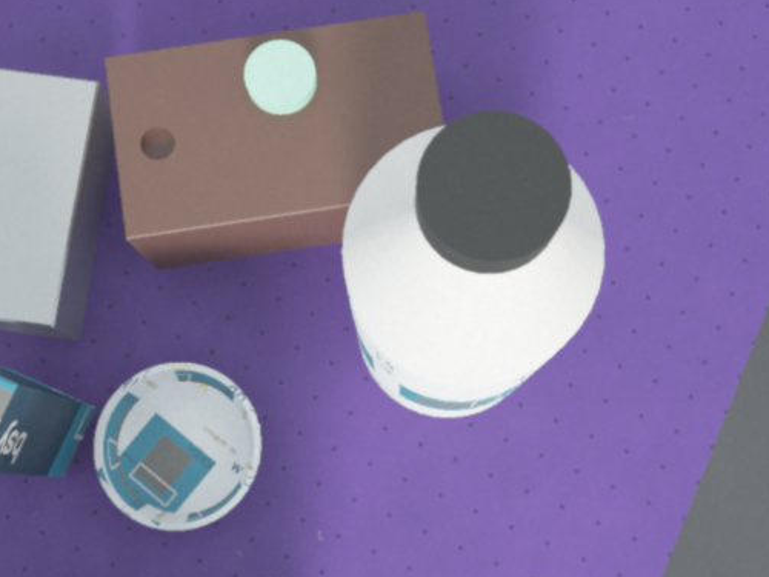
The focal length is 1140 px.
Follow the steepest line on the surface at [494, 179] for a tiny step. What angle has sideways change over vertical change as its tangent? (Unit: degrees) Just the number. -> 90
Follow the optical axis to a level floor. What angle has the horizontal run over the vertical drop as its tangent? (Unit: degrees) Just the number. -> 10
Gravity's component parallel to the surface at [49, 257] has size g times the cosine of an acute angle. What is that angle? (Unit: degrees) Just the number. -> 90
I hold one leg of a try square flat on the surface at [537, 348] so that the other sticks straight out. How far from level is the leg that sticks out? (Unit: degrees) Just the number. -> 27
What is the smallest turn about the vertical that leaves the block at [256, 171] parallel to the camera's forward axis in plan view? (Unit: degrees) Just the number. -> 83
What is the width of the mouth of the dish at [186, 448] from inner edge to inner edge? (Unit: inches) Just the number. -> 2
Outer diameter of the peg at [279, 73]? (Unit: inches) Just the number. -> 1
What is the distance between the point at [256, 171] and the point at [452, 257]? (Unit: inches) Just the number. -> 6
